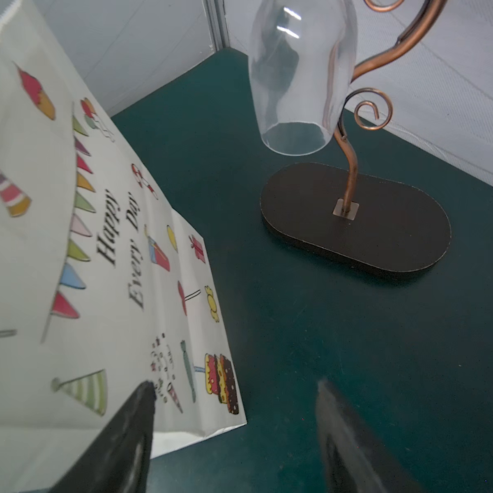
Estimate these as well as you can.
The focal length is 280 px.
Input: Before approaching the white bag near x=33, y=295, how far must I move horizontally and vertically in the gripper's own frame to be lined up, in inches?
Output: Go 3.0 inches left and 0.9 inches up.
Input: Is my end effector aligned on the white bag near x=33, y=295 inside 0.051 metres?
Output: No.
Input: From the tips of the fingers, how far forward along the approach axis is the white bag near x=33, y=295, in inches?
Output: I'd say 0.9 inches.
